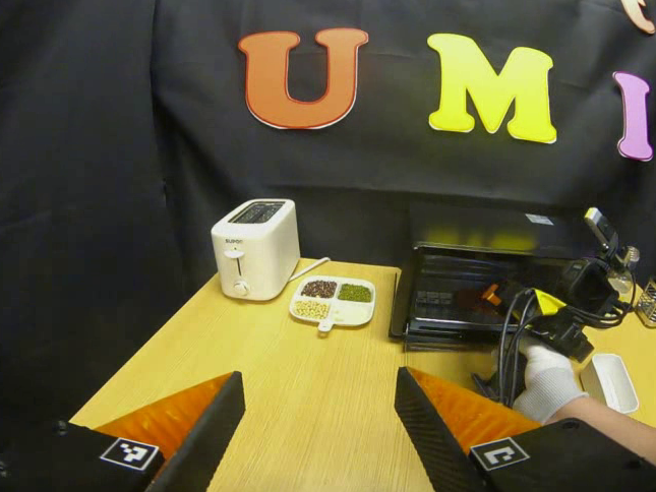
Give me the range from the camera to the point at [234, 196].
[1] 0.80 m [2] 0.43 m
1
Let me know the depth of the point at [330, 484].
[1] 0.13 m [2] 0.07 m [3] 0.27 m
3
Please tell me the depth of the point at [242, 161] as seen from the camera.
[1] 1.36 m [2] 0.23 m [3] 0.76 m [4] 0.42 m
3
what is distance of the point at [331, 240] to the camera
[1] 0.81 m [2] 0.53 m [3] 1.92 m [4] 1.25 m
1
